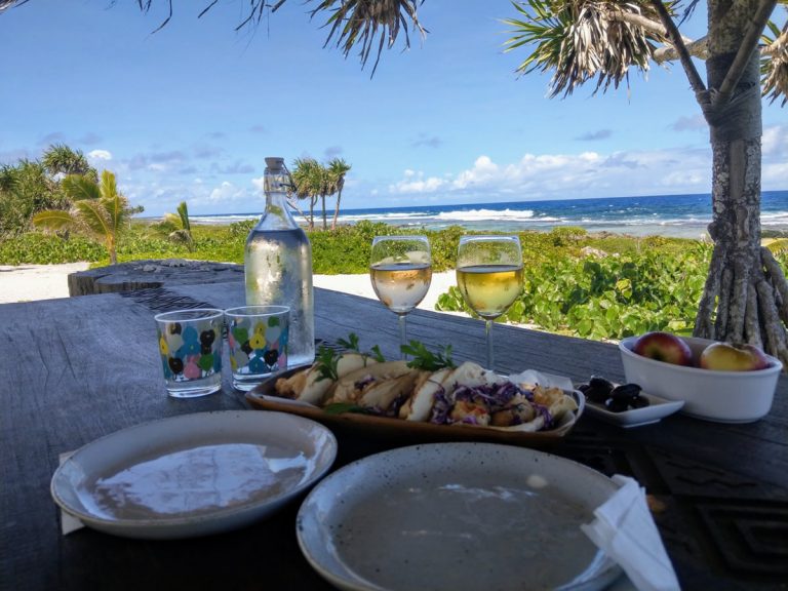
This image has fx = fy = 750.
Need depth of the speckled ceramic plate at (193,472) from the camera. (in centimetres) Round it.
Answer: 73 cm
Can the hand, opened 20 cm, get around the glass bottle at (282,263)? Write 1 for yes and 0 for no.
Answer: 1
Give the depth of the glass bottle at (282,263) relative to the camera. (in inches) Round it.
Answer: 45 in
